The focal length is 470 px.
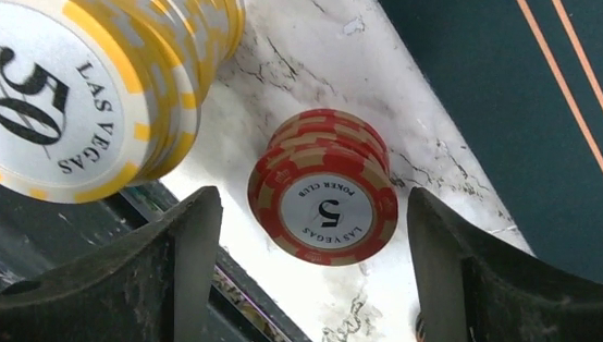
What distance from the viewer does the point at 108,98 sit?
2.94 inches

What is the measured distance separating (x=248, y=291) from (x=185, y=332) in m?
0.085

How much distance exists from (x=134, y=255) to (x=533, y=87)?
0.110m

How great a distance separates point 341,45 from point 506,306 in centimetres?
9.0

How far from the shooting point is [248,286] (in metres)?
0.192

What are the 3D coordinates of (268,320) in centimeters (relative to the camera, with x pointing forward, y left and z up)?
(20.2, 1.3, -6.2)

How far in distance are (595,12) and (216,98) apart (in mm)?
109

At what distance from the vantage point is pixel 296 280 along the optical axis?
18.4cm

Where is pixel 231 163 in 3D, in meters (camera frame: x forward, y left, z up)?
(0.159, 0.023, 0.003)

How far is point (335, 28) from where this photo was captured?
5.05 inches

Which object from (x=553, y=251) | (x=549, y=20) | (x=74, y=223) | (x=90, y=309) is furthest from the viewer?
(x=74, y=223)

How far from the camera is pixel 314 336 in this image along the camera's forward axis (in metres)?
0.199

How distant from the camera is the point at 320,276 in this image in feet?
0.593

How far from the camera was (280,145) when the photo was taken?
13.5 cm

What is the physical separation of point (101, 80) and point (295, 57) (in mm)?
71

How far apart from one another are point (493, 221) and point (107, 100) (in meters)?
0.126

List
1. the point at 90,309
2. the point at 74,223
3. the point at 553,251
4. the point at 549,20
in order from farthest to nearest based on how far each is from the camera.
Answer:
1. the point at 74,223
2. the point at 553,251
3. the point at 549,20
4. the point at 90,309

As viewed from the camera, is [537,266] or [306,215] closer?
[537,266]

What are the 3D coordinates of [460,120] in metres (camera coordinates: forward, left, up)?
(0.136, -0.047, 0.015)

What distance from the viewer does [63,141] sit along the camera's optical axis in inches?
3.16

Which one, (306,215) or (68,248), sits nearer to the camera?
(306,215)

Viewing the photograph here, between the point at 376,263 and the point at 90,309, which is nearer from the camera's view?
the point at 90,309

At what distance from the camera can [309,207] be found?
131mm
